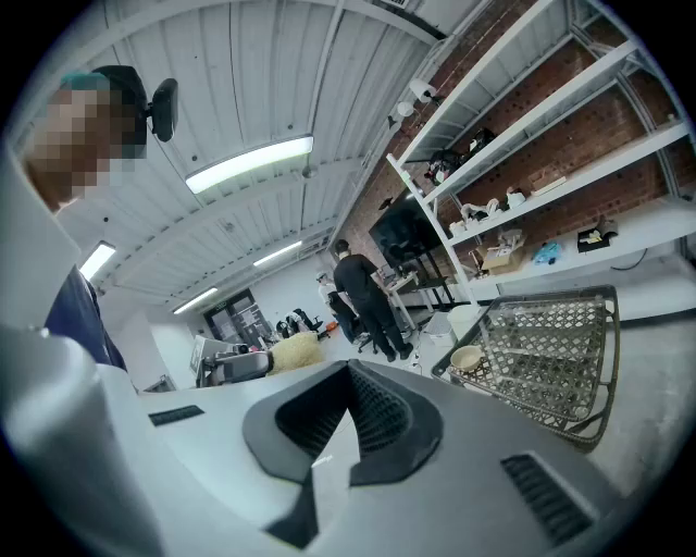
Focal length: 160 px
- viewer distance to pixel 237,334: 4.28m
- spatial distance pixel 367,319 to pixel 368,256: 2.12m
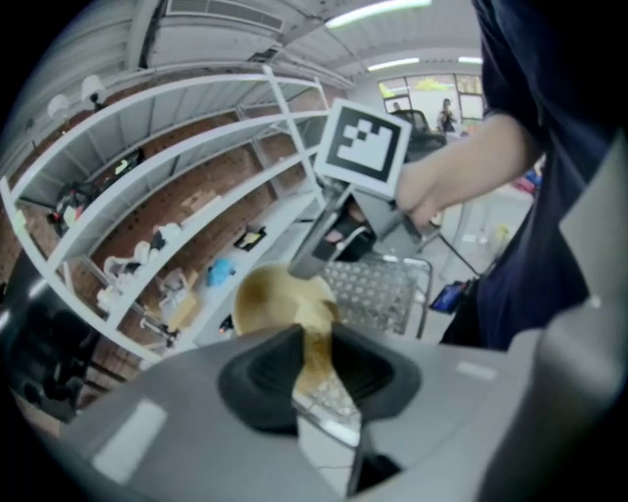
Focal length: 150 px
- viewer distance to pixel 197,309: 0.73m
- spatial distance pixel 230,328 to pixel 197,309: 0.41m
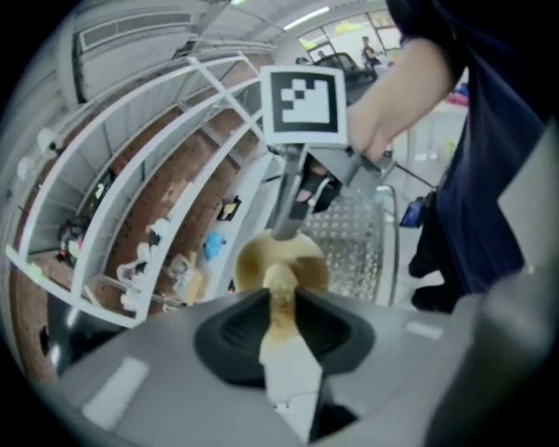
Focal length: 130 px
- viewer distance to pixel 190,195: 0.73m
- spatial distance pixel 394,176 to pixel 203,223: 2.04m
